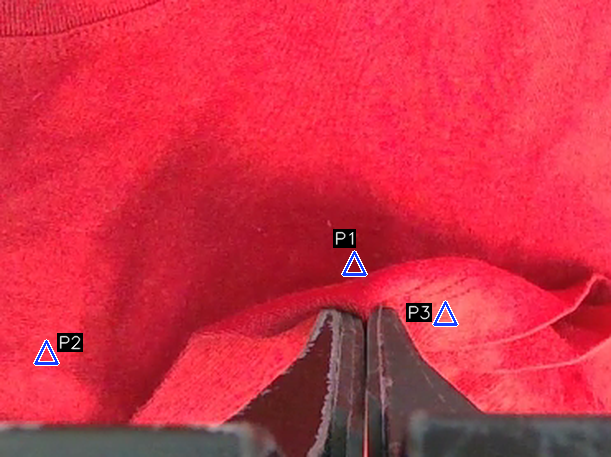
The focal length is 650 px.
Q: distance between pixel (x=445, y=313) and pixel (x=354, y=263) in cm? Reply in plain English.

Roughly 3.5 cm.

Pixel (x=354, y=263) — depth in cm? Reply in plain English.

It's 21.0 cm away.

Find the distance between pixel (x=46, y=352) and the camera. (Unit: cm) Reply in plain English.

Around 18.3 cm.

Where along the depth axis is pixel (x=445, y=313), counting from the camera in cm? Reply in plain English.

Approximately 19.0 cm.

